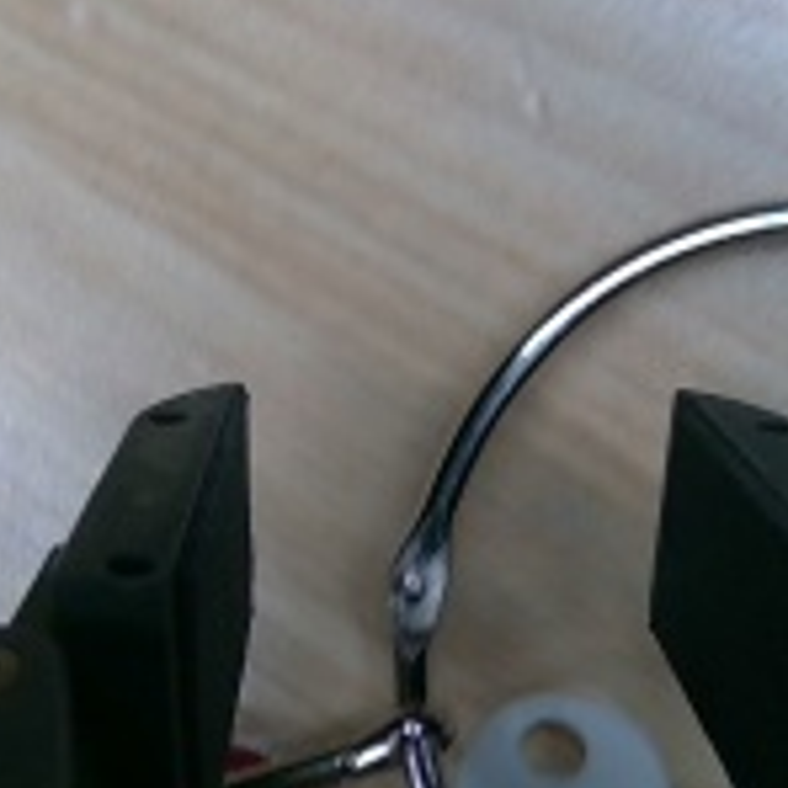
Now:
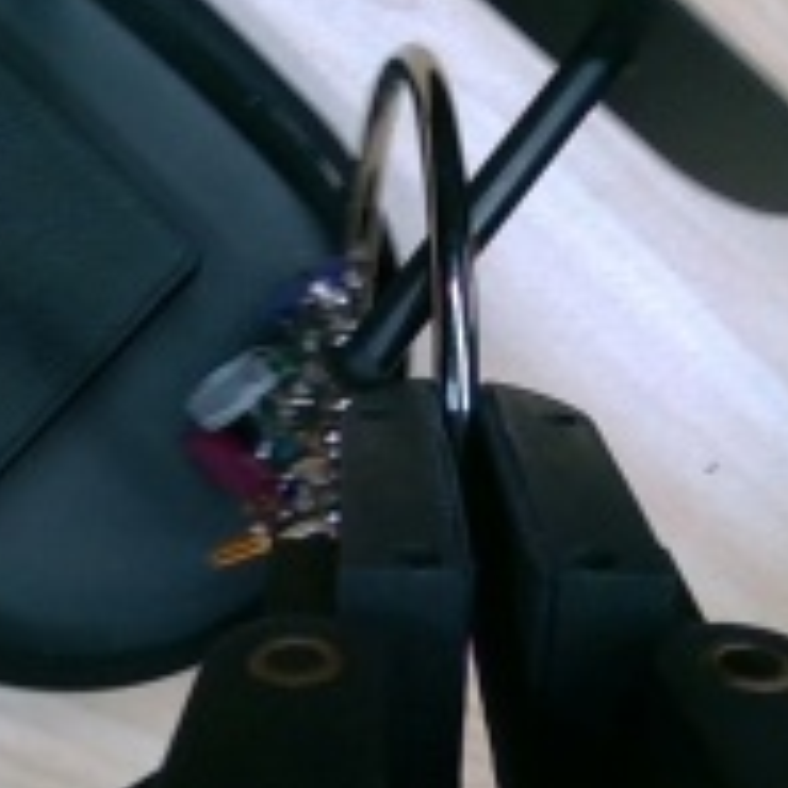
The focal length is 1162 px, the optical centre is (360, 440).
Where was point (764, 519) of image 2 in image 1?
out of view
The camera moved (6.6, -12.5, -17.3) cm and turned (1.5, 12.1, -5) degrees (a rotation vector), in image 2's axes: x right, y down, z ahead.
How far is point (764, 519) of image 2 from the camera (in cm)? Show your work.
Match in image 1: out of view, so can't triangulate
Depth ≈ 31.9 cm
